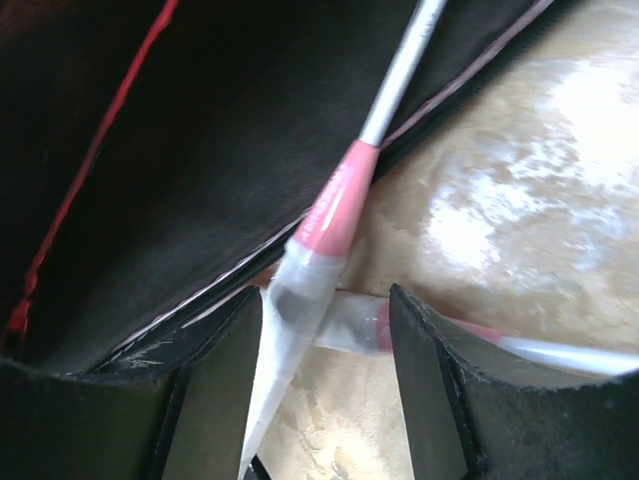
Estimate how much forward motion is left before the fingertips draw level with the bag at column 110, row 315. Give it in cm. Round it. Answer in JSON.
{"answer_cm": 4}
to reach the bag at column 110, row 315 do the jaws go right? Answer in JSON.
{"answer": false}
